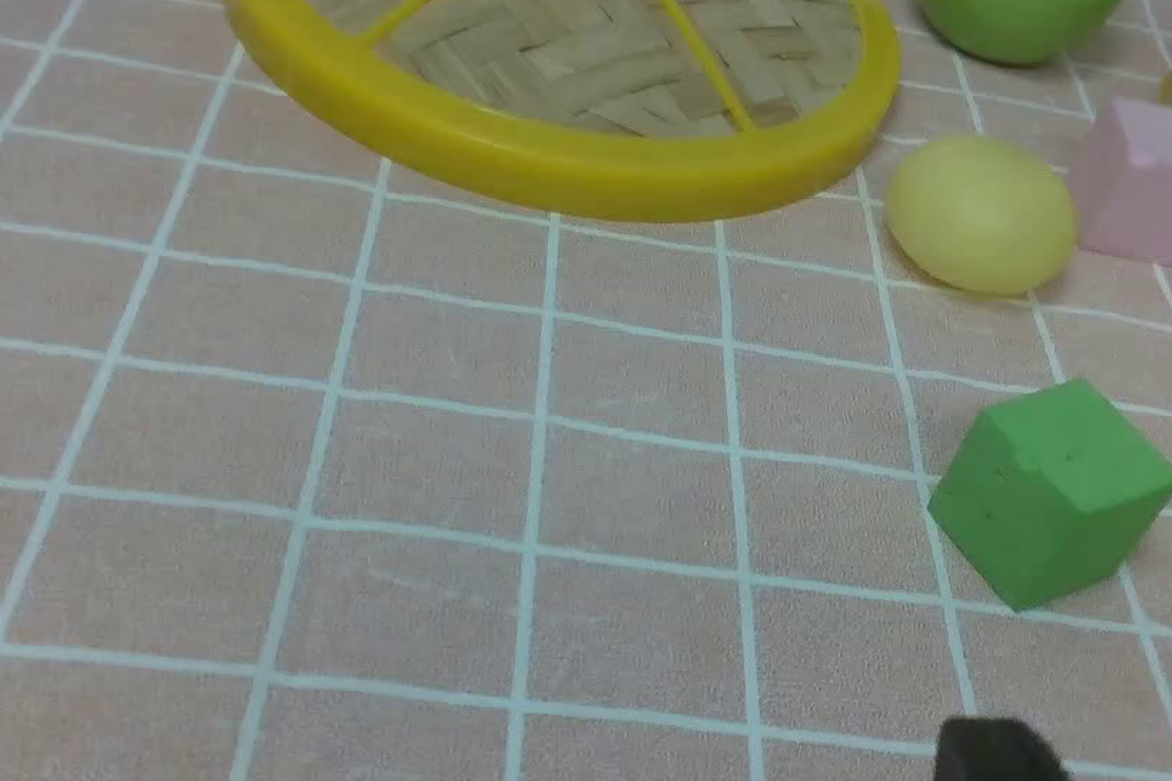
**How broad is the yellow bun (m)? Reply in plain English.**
Close to 0.054 m.

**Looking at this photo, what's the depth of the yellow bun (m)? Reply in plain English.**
0.348 m, roughly.

